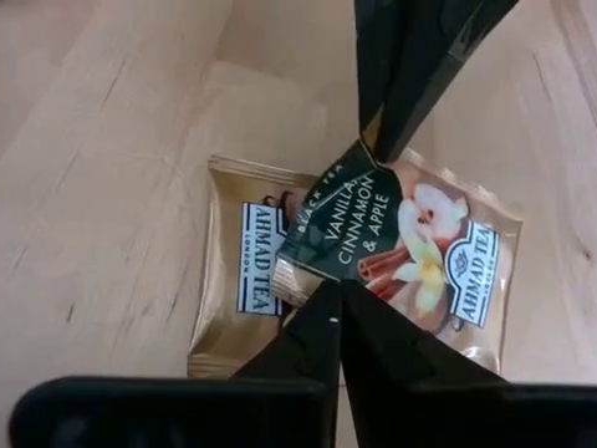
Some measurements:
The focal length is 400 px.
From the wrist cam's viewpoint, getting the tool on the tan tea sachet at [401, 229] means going up.
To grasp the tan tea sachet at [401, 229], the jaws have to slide right.
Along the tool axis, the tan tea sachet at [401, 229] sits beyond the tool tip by 21 mm.
